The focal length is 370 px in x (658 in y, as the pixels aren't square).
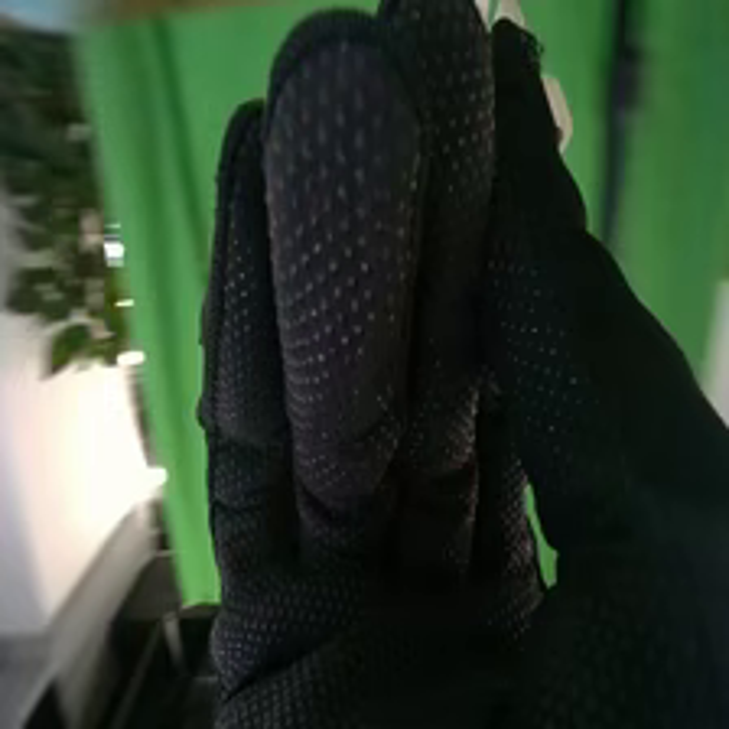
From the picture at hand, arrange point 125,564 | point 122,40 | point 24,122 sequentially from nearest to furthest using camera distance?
point 122,40 → point 24,122 → point 125,564

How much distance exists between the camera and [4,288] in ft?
7.396

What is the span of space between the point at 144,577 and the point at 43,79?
2292 millimetres

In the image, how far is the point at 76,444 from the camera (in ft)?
8.897

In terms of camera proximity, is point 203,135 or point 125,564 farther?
point 125,564

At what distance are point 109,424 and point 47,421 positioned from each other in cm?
49.1

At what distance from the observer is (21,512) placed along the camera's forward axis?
7.750 feet

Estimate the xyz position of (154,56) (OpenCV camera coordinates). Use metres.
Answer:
(-0.648, -0.521, 1.105)

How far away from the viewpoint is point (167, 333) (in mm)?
1256

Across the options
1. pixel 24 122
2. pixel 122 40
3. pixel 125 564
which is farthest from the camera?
pixel 125 564

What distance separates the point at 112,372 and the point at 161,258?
2.274m

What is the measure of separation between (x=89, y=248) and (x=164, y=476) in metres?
1.788

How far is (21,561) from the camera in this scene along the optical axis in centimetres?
242.2

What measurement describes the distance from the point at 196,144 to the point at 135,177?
0.653 ft

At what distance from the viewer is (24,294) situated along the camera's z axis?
7.634ft

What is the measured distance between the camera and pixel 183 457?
132.7 cm

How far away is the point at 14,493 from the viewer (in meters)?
2.337

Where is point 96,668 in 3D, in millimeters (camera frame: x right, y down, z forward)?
(-2088, 1324, 2794)

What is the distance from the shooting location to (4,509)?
7.713ft

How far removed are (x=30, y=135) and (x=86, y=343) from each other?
78.2 cm

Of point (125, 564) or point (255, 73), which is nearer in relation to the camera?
point (255, 73)

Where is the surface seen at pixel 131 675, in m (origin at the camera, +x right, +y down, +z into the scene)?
(-1.977, 1.473, 3.045)

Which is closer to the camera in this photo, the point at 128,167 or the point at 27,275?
the point at 128,167
